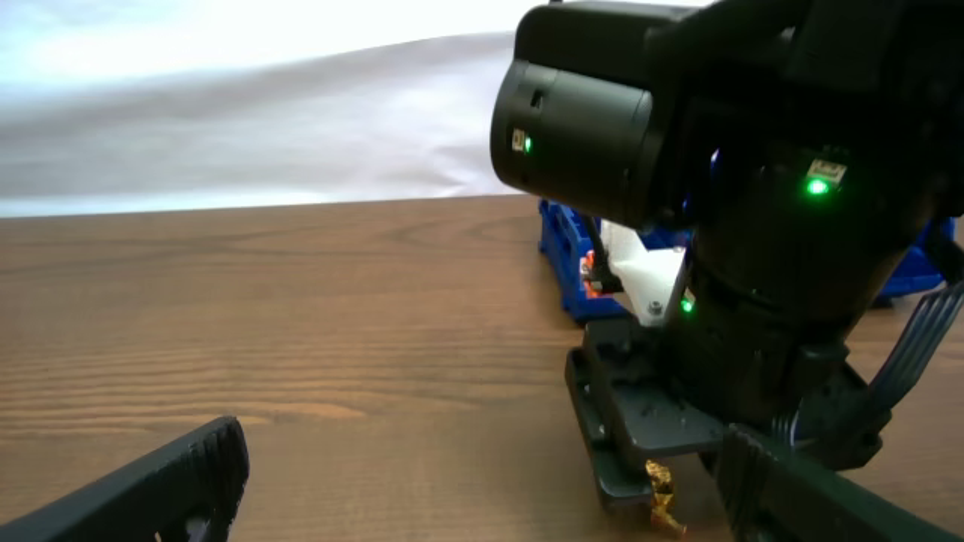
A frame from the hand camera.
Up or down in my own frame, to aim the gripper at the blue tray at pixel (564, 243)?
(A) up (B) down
(B)
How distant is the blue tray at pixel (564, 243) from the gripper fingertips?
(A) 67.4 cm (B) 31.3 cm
(B)
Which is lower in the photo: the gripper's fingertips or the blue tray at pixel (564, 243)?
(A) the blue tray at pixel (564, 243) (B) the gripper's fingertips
(B)
